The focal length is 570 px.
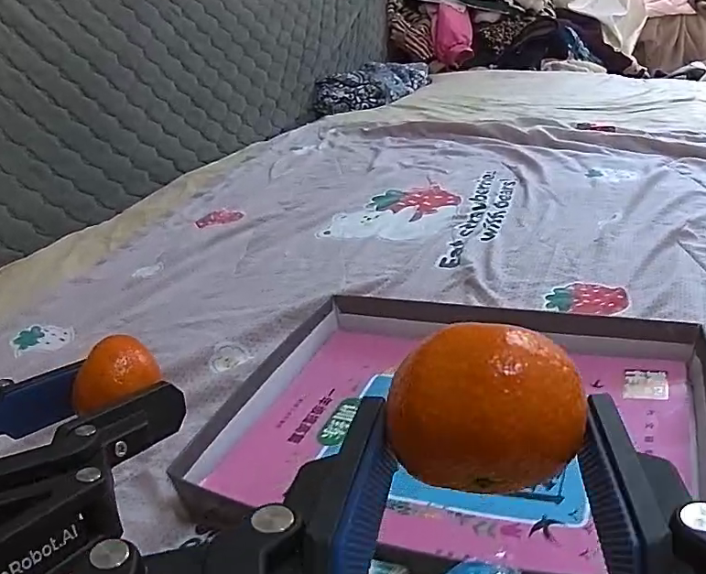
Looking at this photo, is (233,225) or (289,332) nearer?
(289,332)

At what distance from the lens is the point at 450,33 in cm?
175.2

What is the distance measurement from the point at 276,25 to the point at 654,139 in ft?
3.11

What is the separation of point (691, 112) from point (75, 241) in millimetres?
1221

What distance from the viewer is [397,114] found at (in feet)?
4.03

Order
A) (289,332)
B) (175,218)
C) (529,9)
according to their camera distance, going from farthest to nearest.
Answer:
(529,9) → (175,218) → (289,332)

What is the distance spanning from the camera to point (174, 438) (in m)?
0.38

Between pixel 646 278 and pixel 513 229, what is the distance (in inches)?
6.61

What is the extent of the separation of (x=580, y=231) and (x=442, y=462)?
20.66 inches

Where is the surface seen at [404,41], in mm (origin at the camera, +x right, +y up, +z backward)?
(144, 826, -1775)

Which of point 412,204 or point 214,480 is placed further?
point 412,204

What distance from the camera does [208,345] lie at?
47.5cm

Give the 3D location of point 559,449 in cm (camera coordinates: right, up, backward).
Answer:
(3.6, -3.0, -9.4)

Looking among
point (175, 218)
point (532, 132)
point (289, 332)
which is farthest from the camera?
point (532, 132)

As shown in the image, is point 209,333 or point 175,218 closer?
point 209,333

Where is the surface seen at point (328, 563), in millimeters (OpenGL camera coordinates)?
(-5, -37, -70)

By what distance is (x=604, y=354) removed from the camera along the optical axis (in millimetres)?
380

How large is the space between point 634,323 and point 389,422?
1.072ft

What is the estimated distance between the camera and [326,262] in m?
0.59

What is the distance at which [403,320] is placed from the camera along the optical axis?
458mm

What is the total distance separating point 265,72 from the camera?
1.26 metres

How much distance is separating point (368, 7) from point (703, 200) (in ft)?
4.63

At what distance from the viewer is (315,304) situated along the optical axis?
0.51m
